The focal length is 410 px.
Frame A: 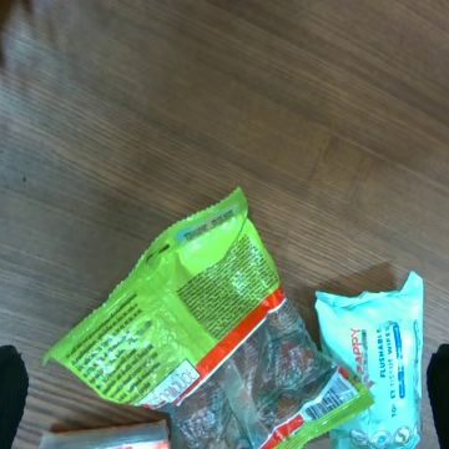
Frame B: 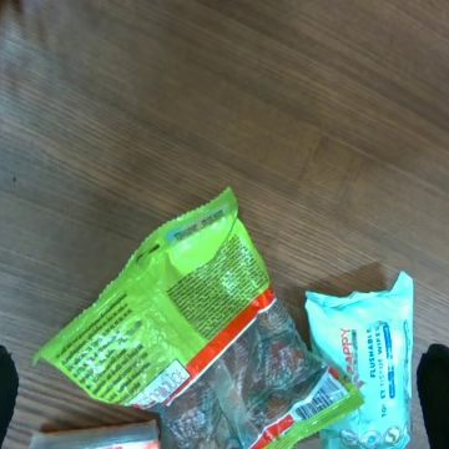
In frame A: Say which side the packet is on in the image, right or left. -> right
